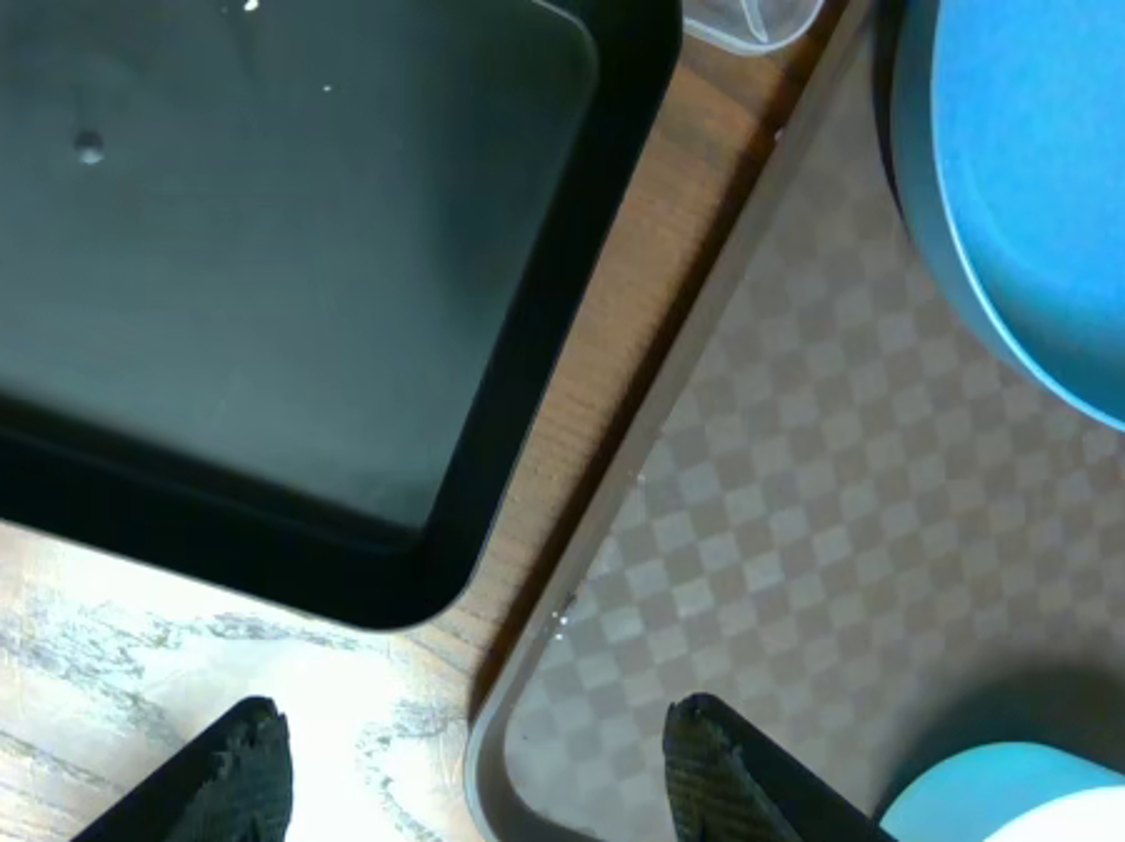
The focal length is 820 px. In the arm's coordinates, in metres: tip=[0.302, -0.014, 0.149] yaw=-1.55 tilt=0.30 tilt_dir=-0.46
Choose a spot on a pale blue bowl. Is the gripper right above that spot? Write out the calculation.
Pale blue bowl: pixel (1078, 103)
Going straight down, the gripper lands at: (396, 463)
Gap right in the image ≈ 0.209 m
Gap up in the image ≈ 0.111 m
Image right, in the arm's axes = (cos(yaw), sin(yaw)) = (cos(-1.55), sin(-1.55)) = (0.021, -1.000)
Image up, in the arm's axes = (-sin(yaw), cos(yaw)) = (1.000, 0.021)
Move = gap right · image right + gap up · image up = 0.209 · (0.021, -1.000) + 0.111 · (1.000, 0.021) = (0.115, -0.207) m
New position = tip + move = (0.302, -0.014) + (0.115, -0.207) = (0.417, -0.221) m
Distance to move = √(0.115² + (-0.207)²) = 0.237 m
Lined up (within 0.02 m)? 0.237 ≥ 0.02, so no
